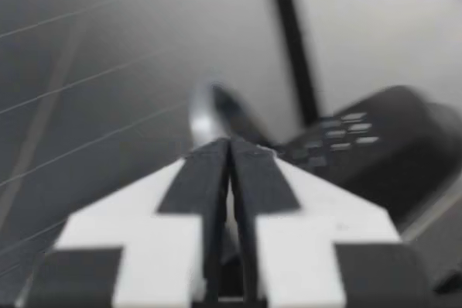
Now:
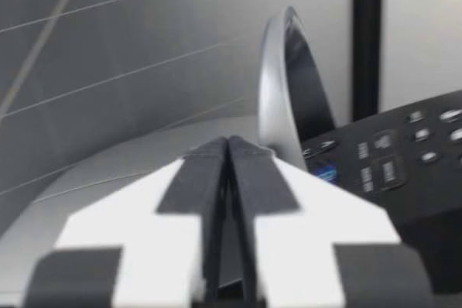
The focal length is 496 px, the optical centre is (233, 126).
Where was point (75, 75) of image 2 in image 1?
[74, 137]
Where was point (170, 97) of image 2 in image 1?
[153, 148]
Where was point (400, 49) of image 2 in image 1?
[336, 89]
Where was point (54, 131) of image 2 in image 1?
[60, 185]
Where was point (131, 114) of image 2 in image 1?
[122, 165]
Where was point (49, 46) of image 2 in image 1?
[52, 115]
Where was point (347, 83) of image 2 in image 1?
[297, 121]
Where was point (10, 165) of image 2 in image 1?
[25, 219]
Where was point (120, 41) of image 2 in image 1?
[108, 105]
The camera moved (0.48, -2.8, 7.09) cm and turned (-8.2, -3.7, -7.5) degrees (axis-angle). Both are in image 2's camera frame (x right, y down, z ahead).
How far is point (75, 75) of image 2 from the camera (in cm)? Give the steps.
In image 1: (74, 137)
Lens distortion: small
With the camera's turn undone = (74, 137) rotated by (8.2, 3.7, 7.5) degrees = (112, 48)
Shift in x = 112 - 75 = 37 px
Pixels from centre = 112 - 233 = -121 px
Depth = (focal length * move right - pixels from centre * move ahead) / shift = (496 * 0.48 - (-121) * 7.09) / 37 = (238.08 - (-857.89)) / 37 = 1095.97 / 37 = 29.6 cm
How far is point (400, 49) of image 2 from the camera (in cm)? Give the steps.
In image 1: (336, 89)
Lens distortion: small
With the camera's turn undone = (336, 89) rotated by (8.2, 3.7, 7.5) degrees = (381, 32)
Shift in x = 381 - 400 = -19 px
Pixels from centre = 381 - 233 = 148 px
Depth = (focal length * move right - pixels from centre * move ahead) / shift = (496 * 0.48 - 148 * 7.09) / (-19) = (238.08 - 1049.32) / (-19) = -811.24 / (-19) = 42.7 cm
